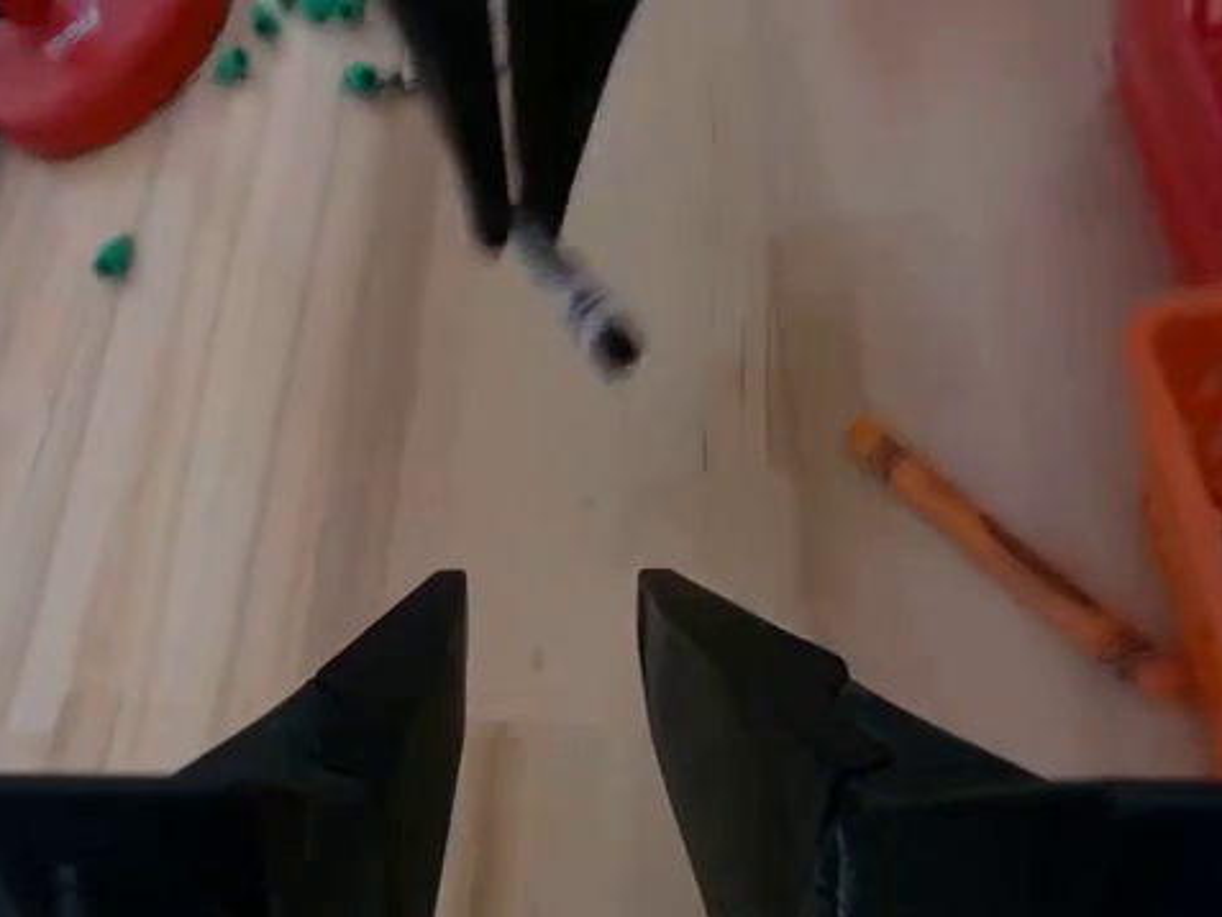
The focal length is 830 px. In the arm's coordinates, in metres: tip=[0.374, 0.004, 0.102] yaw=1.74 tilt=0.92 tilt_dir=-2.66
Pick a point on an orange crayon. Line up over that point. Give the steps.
Orange crayon: pixel (1105, 636)
Going straight down, the gripper lands at: (706, 751)
Gap right in the picture ≈ 0.084 m
Gap up in the picture ≈ 0.015 m
Picture right, in the arm's axes = (cos(yaw), sin(yaw)) = (cos(1.74), sin(1.74)) = (-0.168, 0.986)
Picture up, in the arm's axes = (-sin(yaw), cos(yaw)) = (-0.986, -0.168)
Move = gap right × picture right + gap up × picture up = 0.084 × (-0.168, 0.986) + 0.015 × (-0.986, -0.168) = (-0.029, 0.080) m
New position = tip + move = (0.374, 0.004) + (-0.029, 0.080) = (0.345, 0.084) m
Distance to move = √((-0.029)² + 0.080²) = 0.085 m
Already lined up (within 0.02 m)? 0.085 ≥ 0.02, so no
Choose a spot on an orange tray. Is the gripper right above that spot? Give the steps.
Orange tray: pixel (1218, 341)
Going straight down, the gripper lands at: (706, 751)
Gap right in the picture ≈ 0.102 m
Gap up in the picture ≈ 0.051 m
Picture right, in the arm's axes = (cos(yaw), sin(yaw)) = (cos(1.74), sin(1.74)) = (-0.168, 0.986)
Picture up, in the arm's axes = (-sin(yaw), cos(yaw)) = (-0.986, -0.168)
Move = gap right × picture right + gap up × picture up = 0.102 × (-0.168, 0.986) + 0.051 × (-0.986, -0.168) = (-0.067, 0.092) m
New position = tip + move = (0.374, 0.004) + (-0.067, 0.092) = (0.307, 0.096) m
Distance to move = √((-0.067)² + 0.092²) = 0.114 m
Lined up (within 0.02 m)? 0.114 ≥ 0.02, so no
